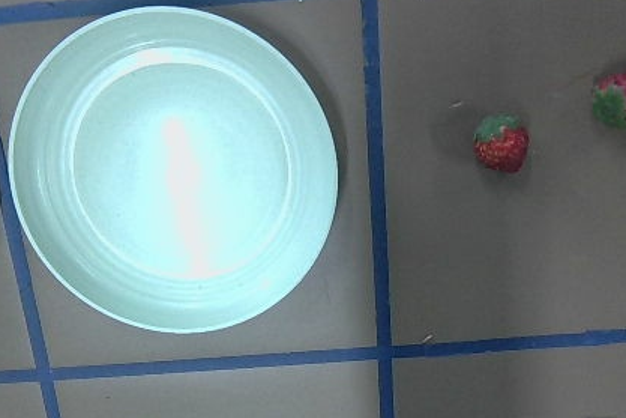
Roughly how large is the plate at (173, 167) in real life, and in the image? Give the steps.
Physical span ≈ 19.7 cm
Opposite edges: (9, 169), (337, 169)
Span in the image = 337 - 9 = 328 px
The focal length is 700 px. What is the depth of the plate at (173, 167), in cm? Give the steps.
Depth = focal length * physical span / span in the image = 700 * 19.7 / 328 = 42.0 cm
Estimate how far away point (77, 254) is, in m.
0.448
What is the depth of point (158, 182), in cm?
44.2
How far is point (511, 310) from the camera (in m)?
0.473
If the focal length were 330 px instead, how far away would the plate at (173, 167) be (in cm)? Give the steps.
Depth = focal length * physical span / span in the image = 330 * 19.7 / 328 = 19.8 cm
